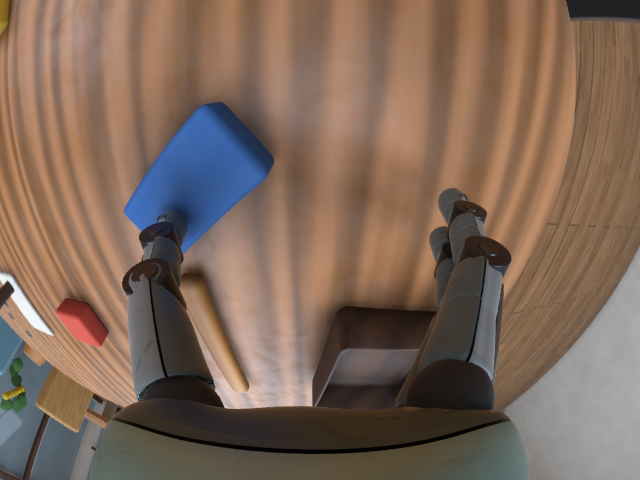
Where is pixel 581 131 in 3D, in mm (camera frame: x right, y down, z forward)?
(1362, -565, 746)

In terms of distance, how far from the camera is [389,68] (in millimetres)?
114

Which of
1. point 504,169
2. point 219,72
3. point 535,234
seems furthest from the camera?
point 535,234

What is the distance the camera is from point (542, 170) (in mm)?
142

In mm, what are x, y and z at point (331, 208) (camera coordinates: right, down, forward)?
(7, -20, 161)

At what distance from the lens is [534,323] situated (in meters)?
1.59

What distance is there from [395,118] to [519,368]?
3.45 metres

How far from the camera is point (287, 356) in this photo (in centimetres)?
25.5

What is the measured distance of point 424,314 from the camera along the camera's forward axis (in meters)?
0.21

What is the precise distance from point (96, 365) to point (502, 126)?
0.68m

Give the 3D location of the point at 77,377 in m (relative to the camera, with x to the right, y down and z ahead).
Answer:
(-0.686, 0.389, 0.416)

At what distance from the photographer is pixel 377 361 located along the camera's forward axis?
260 millimetres

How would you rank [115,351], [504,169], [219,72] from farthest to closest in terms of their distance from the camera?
1. [115,351]
2. [504,169]
3. [219,72]

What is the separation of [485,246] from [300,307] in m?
0.17

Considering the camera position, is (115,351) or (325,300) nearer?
(325,300)

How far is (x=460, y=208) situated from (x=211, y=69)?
0.475 feet

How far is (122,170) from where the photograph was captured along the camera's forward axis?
0.14m

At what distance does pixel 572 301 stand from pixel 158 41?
9.472 ft

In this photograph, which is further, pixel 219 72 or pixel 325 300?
pixel 325 300

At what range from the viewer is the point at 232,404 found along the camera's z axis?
0.35 meters

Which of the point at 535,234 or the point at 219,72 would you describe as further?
the point at 535,234

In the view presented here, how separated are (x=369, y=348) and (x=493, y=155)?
0.16 m

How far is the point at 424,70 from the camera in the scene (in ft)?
0.37
